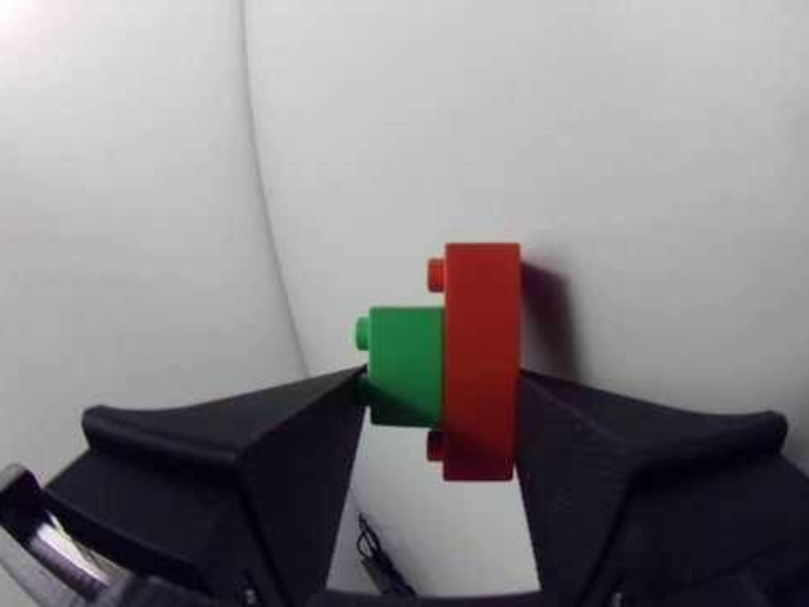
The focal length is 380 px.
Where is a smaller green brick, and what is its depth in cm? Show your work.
Location: (400, 331)
Opposite edges: (399, 307), (399, 425)
Size in the image = 425 − 307 = 118 px
Physical size ≈ 2.9 cm
Distance = focal length × physical size ÷ size in the image = 380 × 2.9 ÷ 118 = 9.3 cm
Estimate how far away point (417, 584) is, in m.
0.472
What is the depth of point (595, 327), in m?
0.099
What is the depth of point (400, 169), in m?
0.171
